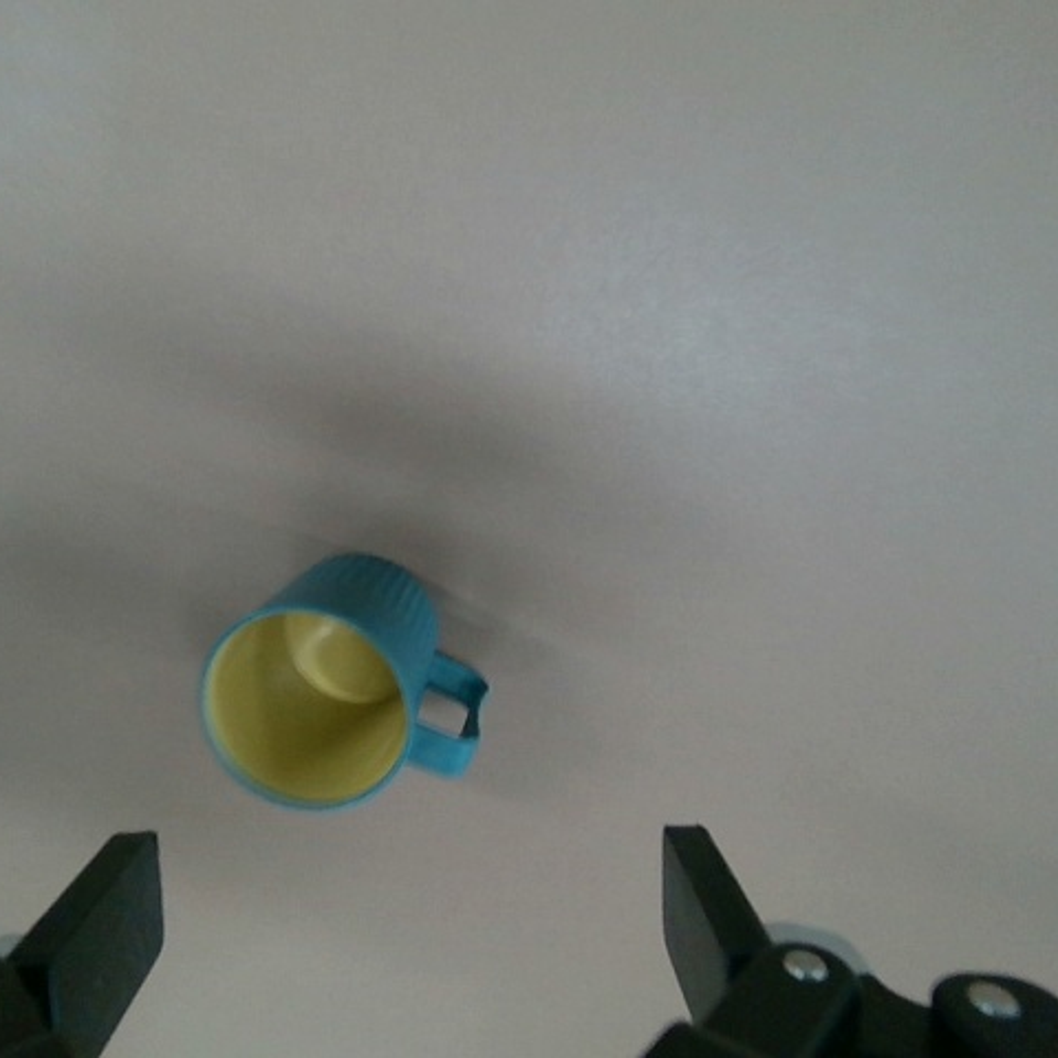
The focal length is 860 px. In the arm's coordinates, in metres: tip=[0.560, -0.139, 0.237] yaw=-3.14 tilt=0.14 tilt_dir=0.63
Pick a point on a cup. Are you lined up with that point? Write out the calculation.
Cup: pixel (318, 682)
Going straight down, the gripper lands at: (497, 558)
Error right in the picture: about -0.087 m
Error up in the picture: about -0.061 m
Picture right, in the arm's axes = (cos(yaw), sin(yaw)) = (cos(-3.14), sin(-3.14)) = (-1.000, -0.002)
Picture up, in the arm's axes = (-sin(yaw), cos(yaw)) = (0.002, -1.000)
Move = error right * picture right + error up * picture up = -0.087 * (-1.000, -0.002) + (-0.061) * (0.002, -1.000) = (0.087, 0.061) m
Target = tip + move = (0.560, -0.139) + (0.087, 0.061) = (0.647, -0.078) m
Distance to move = sqrt(0.087^2 + 0.061^2) = 0.106 m
Lined up (within 0.02 m)? 0.106 >= 0.02, so no
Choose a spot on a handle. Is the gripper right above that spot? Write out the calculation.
Handle: pixel (446, 754)
Going straight down, the gripper lands at: (497, 558)
Error right in the picture: about -0.020 m
Error up in the picture: about -0.077 m
Picture right, in the arm's axes = (cos(yaw), sin(yaw)) = (cos(-3.14), sin(-3.14)) = (-1.000, -0.002)
Picture up, in the arm's axes = (-sin(yaw), cos(yaw)) = (0.002, -1.000)
Move = error right * picture right + error up * picture up = -0.020 * (-1.000, -0.002) + (-0.077) * (0.002, -1.000) = (0.020, 0.077) m
Target = tip + move = (0.560, -0.139) + (0.020, 0.077) = (0.580, -0.062) m
Distance to move = sqrt(0.020^2 + 0.077^2) = 0.080 m
Lined up (within 0.02 m)? 0.080 >= 0.02, so no
